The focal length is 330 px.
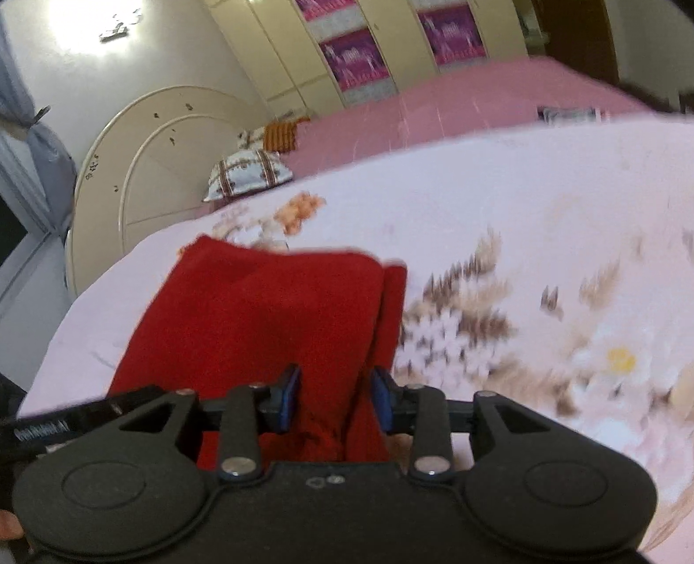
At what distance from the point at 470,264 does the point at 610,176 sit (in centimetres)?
19.5

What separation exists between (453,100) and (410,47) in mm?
1155

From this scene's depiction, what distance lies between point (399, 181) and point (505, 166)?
4.93 inches

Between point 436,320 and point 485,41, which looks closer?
point 436,320

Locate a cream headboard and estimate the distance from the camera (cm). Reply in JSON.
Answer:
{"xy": [161, 171], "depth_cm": 124.9}

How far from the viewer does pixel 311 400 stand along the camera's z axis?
14.6 centimetres

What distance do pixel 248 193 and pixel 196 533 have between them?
4.445 feet

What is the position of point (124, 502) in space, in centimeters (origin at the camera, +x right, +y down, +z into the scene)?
(-3.8, 3.7, 3.6)

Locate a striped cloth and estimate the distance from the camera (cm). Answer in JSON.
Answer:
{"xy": [567, 113], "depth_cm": 79.2}

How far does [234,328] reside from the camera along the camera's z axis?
0.619ft

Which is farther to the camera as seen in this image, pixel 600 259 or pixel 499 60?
pixel 499 60

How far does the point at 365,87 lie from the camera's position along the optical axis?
2.15 metres

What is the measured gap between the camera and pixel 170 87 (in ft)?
4.32

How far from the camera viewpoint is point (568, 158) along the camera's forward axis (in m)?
0.28

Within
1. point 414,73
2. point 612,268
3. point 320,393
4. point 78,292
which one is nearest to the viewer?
point 320,393

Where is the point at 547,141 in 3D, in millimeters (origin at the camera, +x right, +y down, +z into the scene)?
(243, -173, 319)

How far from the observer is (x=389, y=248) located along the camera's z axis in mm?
295

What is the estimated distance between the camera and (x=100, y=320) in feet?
1.47

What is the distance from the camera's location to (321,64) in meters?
2.04
